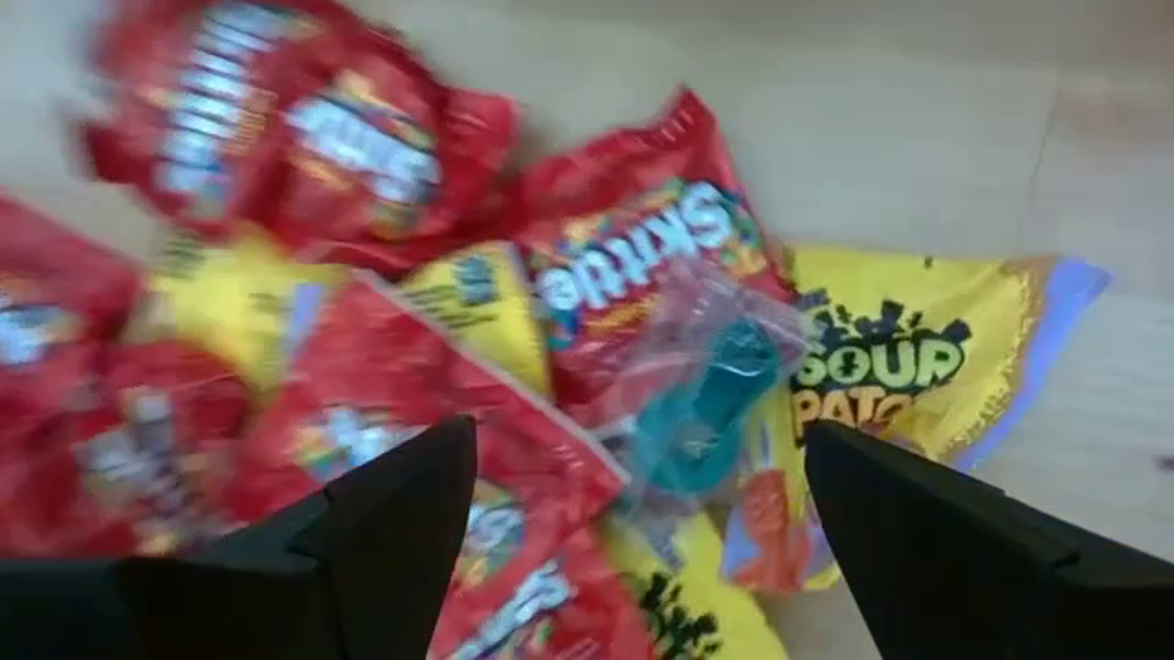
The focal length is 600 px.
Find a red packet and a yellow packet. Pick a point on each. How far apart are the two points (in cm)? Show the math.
Red packet: pixel (630, 204), depth ≈ 14.3 cm
Yellow packet: pixel (470, 290), depth ≈ 14.7 cm
Difference in the image plane ≈ 4.4 cm
Depth difference = 14.7 - 14.3 = 0.4 cm
Total distance = sqrt(difference in the image plane^2 + depth difference^2) = sqrt(4.4^2 + 0.4^2) = 4.4 cm
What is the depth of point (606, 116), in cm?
15.7
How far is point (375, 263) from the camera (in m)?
0.152
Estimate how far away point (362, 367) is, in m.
0.145
